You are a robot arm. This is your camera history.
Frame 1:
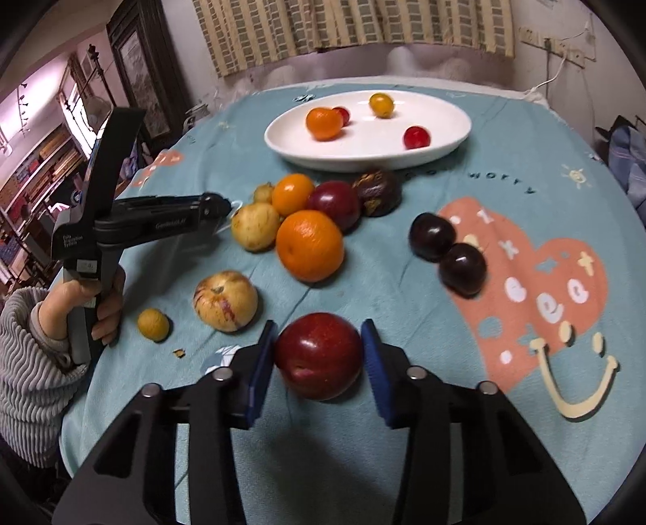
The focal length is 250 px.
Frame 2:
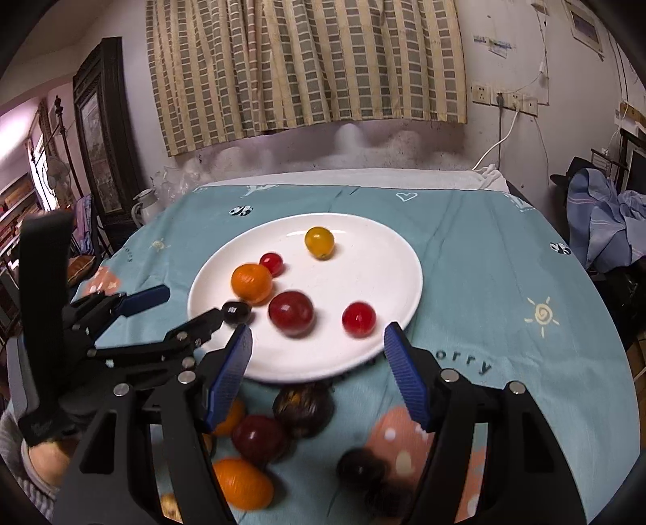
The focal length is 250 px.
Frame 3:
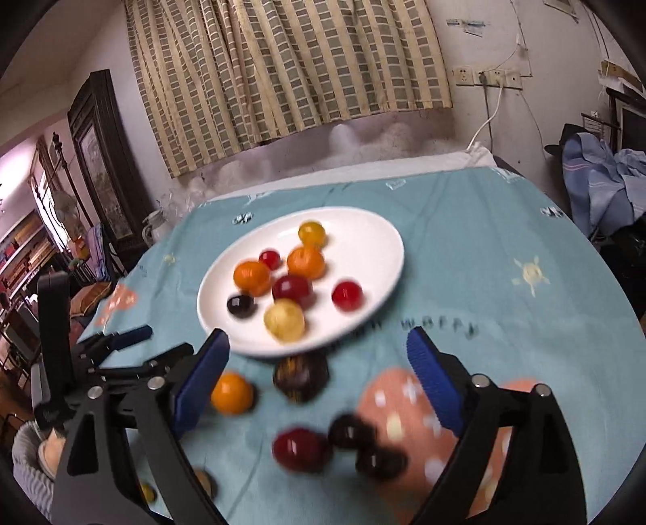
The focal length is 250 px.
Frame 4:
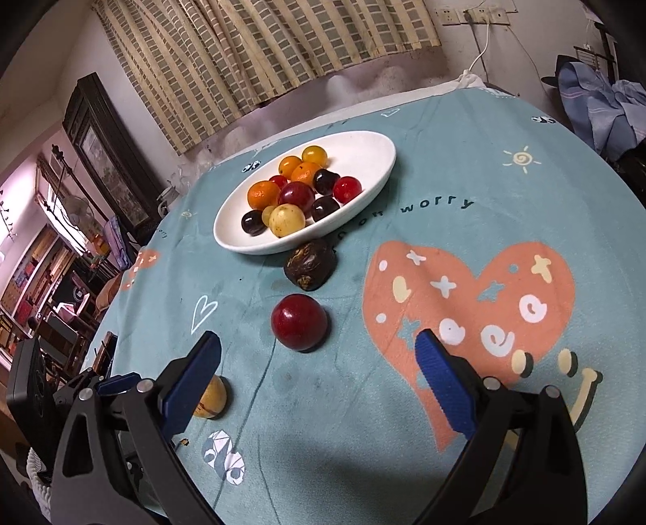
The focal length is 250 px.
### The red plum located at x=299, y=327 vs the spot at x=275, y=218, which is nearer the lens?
red plum located at x=299, y=327

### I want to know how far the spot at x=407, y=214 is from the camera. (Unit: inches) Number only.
8.5

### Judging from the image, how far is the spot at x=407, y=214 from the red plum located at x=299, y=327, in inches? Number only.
5.5

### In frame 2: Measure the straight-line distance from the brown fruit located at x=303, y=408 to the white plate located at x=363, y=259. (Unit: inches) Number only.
7.7

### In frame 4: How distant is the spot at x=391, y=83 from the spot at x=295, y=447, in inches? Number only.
46.2

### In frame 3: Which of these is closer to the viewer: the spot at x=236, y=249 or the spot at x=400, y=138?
spot at x=236, y=249

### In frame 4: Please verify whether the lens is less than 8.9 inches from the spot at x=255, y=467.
Yep

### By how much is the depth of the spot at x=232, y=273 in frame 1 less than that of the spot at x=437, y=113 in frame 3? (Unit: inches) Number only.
25.9

